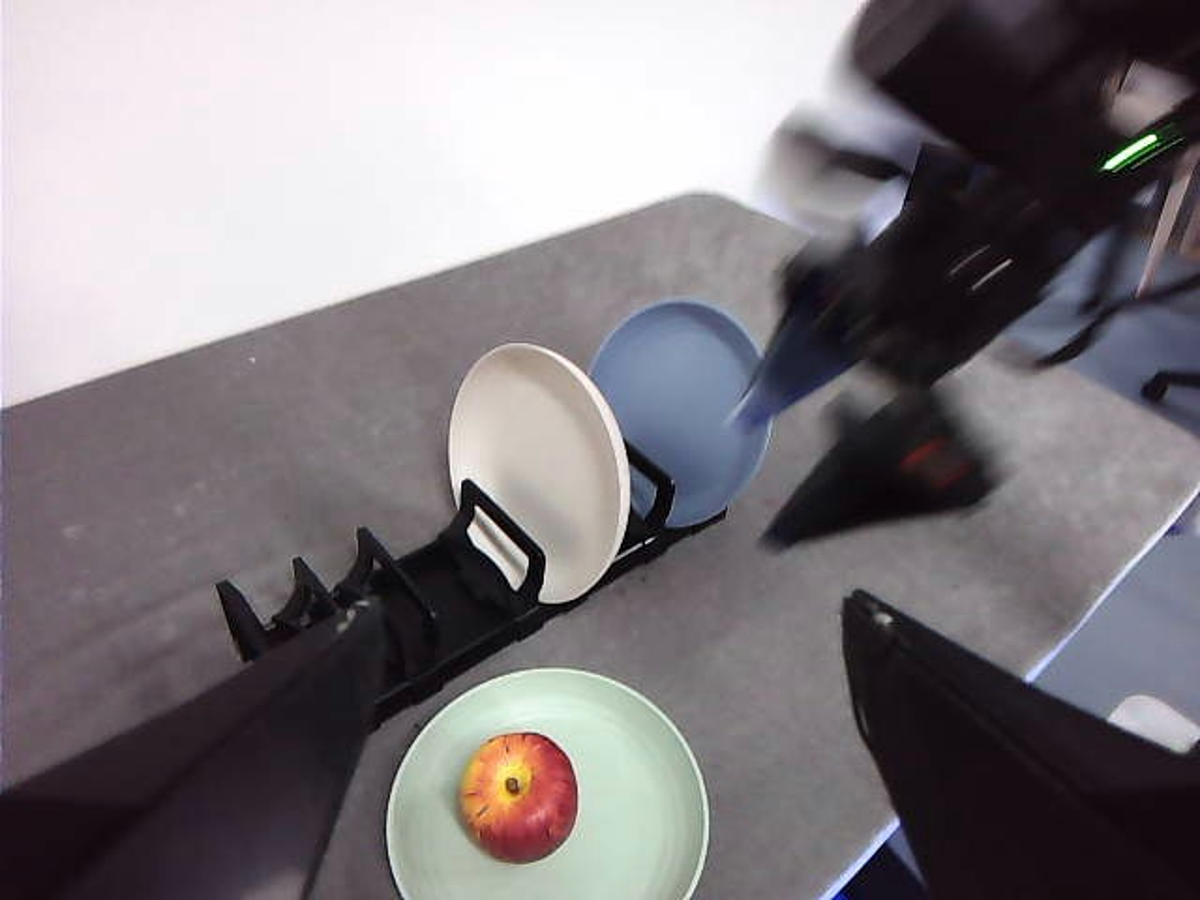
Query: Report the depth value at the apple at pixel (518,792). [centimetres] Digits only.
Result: 50.1
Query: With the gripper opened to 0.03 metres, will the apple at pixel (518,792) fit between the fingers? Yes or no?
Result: no
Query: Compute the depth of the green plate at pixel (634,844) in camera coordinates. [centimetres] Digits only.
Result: 54.5
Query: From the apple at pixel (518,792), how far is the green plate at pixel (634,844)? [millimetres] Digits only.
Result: 97
